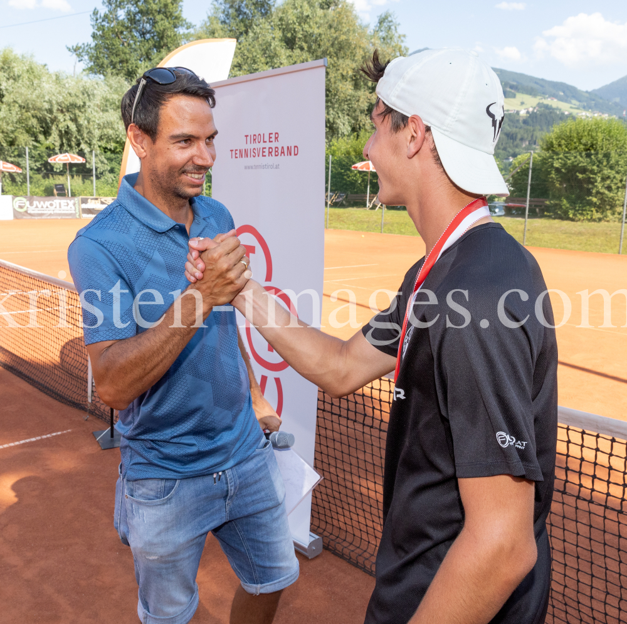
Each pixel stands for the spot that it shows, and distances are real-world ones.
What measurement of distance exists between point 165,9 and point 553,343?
56.7 metres

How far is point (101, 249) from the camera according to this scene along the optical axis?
2158mm

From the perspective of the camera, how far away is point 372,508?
4363 mm

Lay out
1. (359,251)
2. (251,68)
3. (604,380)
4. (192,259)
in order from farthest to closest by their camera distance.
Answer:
(251,68)
(359,251)
(604,380)
(192,259)

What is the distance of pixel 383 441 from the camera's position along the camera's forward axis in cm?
550

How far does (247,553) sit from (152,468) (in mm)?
618

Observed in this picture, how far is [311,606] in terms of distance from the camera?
136 inches

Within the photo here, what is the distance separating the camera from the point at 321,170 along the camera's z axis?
131 inches

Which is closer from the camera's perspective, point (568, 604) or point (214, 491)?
point (214, 491)

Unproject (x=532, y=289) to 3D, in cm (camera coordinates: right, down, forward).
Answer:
(49, -5, 130)

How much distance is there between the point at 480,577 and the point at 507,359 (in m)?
0.44

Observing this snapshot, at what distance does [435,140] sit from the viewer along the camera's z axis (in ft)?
5.00

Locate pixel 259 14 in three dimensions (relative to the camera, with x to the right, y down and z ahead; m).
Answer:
(-4.52, -25.05, 49.34)

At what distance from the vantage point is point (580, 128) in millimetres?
28516

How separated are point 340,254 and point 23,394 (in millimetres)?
13934

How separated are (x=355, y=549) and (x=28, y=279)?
481 inches

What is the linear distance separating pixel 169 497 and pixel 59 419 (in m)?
4.40

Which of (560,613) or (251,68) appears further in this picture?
(251,68)

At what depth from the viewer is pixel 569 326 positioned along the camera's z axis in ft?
34.0

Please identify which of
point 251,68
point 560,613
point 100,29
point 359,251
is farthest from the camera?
point 100,29

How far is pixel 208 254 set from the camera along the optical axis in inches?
83.5

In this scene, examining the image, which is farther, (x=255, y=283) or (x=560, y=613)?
(x=560, y=613)

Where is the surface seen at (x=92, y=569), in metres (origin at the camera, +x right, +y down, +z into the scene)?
(-1.42, 1.66, 3.77)
